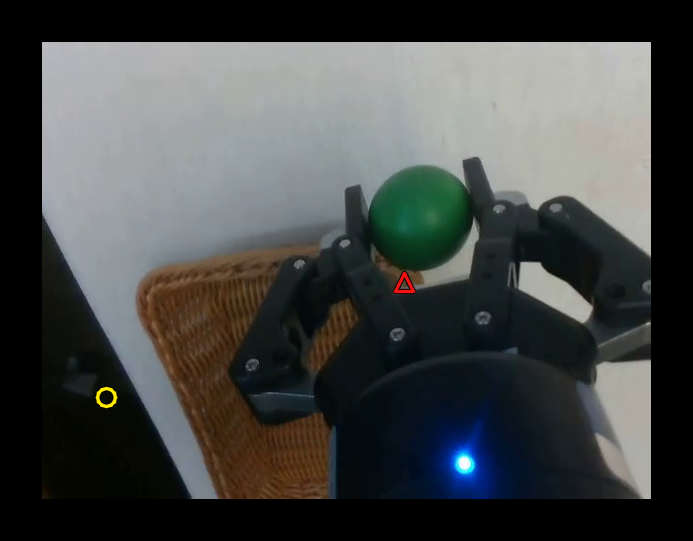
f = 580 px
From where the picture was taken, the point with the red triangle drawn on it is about 371mm away.
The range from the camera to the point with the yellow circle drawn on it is 601mm.
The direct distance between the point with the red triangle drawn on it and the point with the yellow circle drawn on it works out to 385mm.
